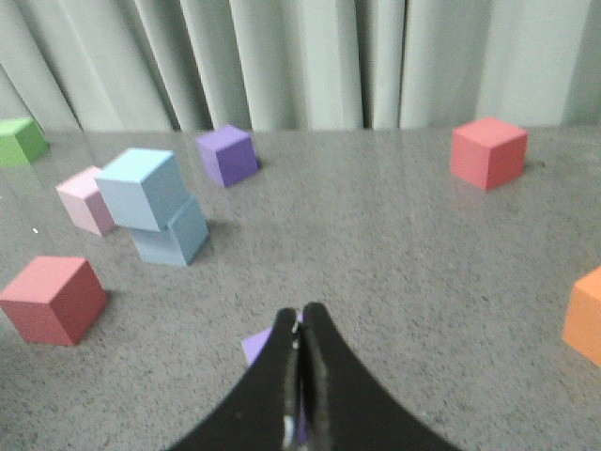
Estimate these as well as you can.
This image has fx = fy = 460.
**Range to pixel (x=565, y=169)? Tell me briefly.**
It's 58.5 cm away.

**Can you tell me which is farther away, pixel (x=38, y=408) or pixel (x=556, y=183)? Tell me briefly.**
Pixel (x=556, y=183), it's more distant.

**I'd like the distance from the camera to the orange cube at (x=585, y=316). Tell me briefly.**
I'd say 35.4 cm.

